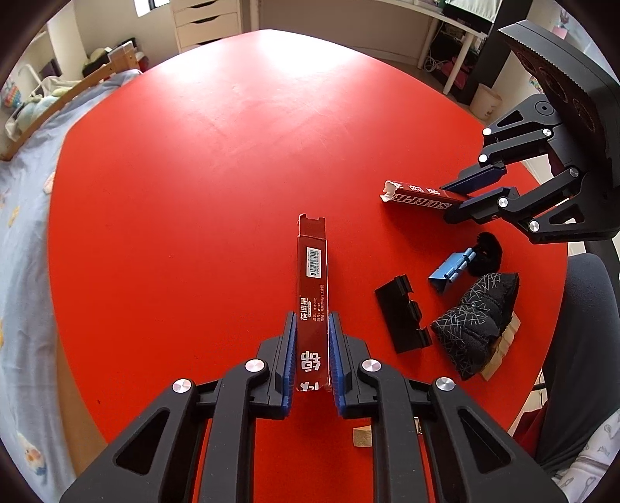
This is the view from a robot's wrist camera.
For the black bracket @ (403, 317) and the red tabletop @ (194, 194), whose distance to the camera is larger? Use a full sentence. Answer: Comparing the red tabletop @ (194, 194) and the black bracket @ (403, 317), the more distant object is the red tabletop.
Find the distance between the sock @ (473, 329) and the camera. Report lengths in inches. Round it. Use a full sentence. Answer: In this image, the depth of the sock @ (473, 329) is roughly 4 inches.
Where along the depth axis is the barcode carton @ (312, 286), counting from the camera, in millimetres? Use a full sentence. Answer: From the lens, the barcode carton @ (312, 286) is about 118 millimetres away.
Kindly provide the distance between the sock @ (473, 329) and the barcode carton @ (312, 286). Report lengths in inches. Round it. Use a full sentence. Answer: Going straight from the sock @ (473, 329) to the barcode carton @ (312, 286) covers 3 inches.
